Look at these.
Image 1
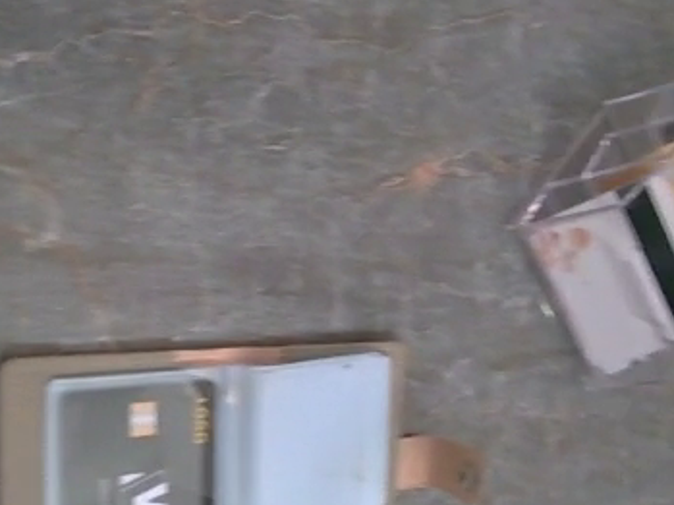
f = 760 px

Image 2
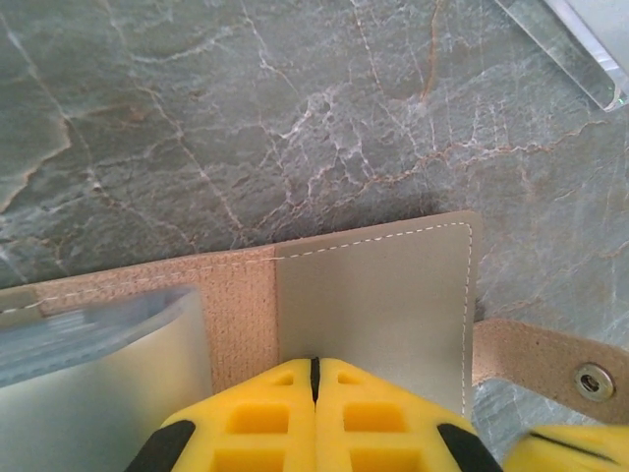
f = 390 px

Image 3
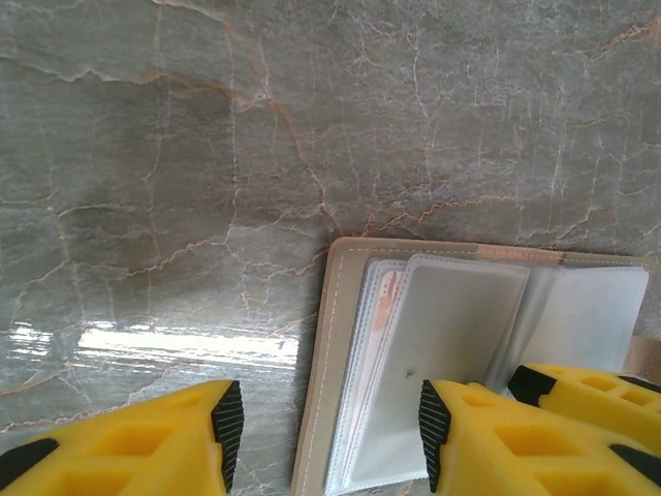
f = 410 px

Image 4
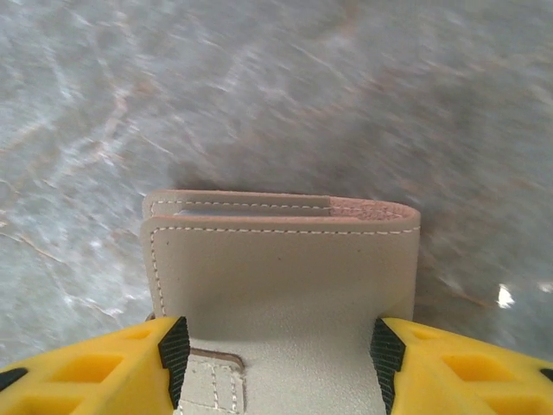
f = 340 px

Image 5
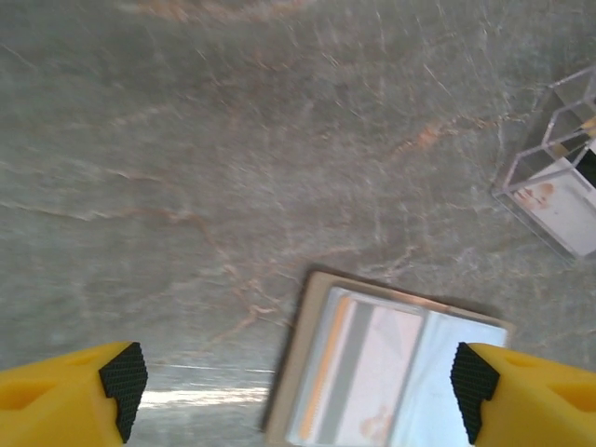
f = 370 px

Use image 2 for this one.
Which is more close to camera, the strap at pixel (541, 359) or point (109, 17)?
point (109, 17)
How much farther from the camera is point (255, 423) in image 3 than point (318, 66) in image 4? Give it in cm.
5.2
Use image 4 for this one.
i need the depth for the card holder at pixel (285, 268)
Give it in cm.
8.8
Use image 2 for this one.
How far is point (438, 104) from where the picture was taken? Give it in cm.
9.6
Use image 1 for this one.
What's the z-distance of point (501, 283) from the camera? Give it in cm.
34.9
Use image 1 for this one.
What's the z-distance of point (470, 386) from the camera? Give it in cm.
33.9
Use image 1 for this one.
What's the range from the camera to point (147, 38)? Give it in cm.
23.9
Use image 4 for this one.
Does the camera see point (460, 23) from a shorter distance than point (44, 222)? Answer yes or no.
yes
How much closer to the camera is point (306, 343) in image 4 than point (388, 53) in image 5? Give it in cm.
12.5
